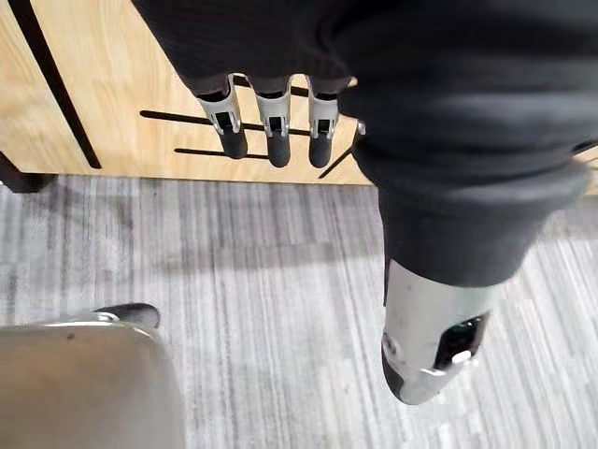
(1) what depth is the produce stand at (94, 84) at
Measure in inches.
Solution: ~12.4 inches
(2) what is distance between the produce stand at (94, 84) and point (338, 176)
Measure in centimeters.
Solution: ~49.1 centimeters
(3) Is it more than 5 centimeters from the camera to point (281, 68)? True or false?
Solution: true
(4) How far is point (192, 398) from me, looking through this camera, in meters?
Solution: ~0.536 meters
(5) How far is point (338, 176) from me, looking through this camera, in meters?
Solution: ~0.691 meters
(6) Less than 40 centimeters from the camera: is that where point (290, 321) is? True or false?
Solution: false
